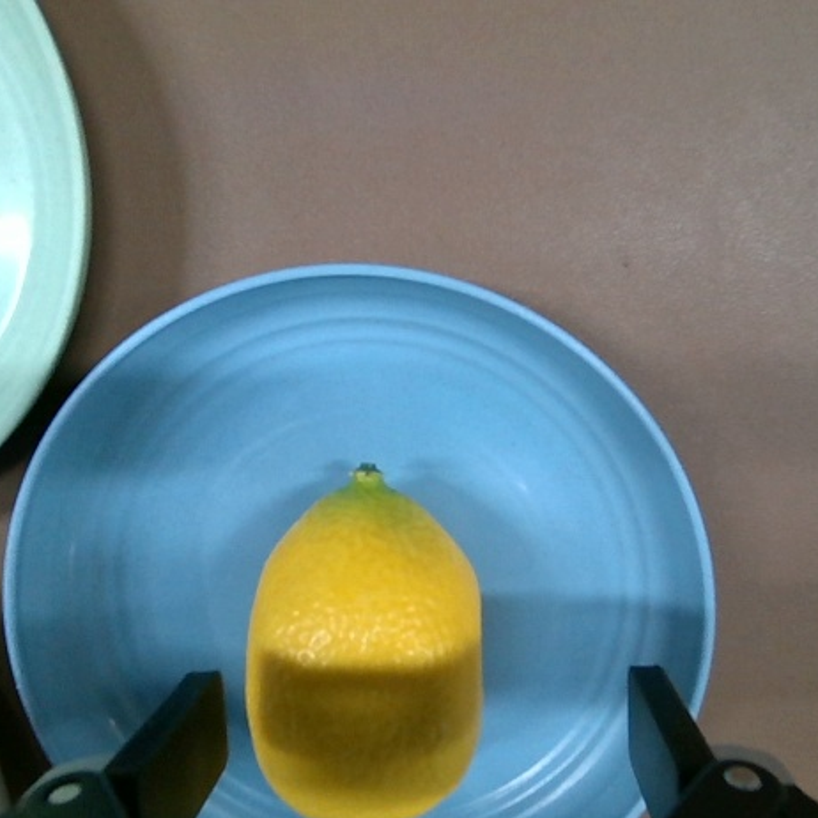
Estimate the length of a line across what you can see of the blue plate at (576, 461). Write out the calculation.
True size: about 19.2 cm
Edges: (6, 557), (710, 557)
Size in the image = 710 - 6 = 704 px
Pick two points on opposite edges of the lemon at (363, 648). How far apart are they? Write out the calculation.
True size: about 5.5 cm
Edges: (248, 648), (480, 648)
Size in the image = 480 - 248 = 232 px
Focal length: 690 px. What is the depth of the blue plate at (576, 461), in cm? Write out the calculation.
Distance = focal length * true size / size in the image = 690 * 19.2 / 704 = 18.8 cm
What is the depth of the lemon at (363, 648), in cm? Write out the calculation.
Distance = focal length * true size / size in the image = 690 * 5.5 / 232 = 16.4 cm
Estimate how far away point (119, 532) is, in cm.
19.8
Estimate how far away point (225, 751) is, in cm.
15.0
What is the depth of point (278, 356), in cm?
19.2
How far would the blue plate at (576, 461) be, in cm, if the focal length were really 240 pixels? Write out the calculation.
Distance = focal length * true size / size in the image = 240 * 19.2 / 704 = 6.5 cm
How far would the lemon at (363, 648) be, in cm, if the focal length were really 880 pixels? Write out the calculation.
Distance = focal length * true size / size in the image = 880 * 5.5 / 232 = 20.9 cm
